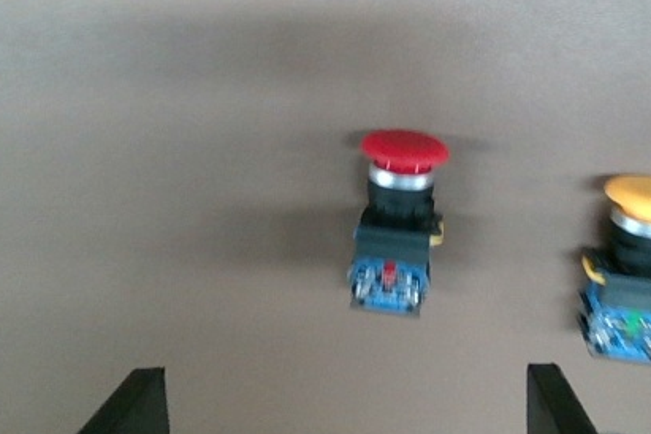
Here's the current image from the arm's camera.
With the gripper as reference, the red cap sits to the right.
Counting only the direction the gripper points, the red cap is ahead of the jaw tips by 10.2 centimetres.
